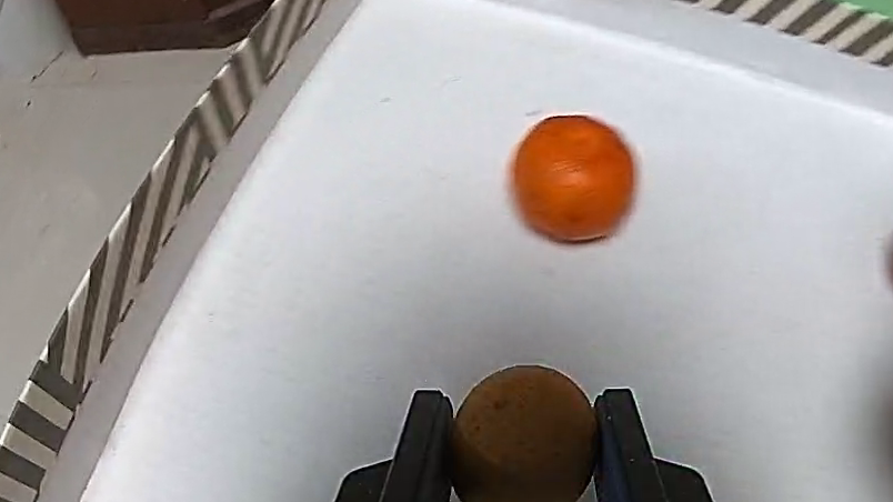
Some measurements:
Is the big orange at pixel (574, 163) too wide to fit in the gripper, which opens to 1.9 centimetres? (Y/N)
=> Y
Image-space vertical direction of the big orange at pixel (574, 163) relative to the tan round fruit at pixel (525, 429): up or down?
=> up
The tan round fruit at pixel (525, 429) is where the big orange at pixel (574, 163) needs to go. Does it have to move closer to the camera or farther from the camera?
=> closer
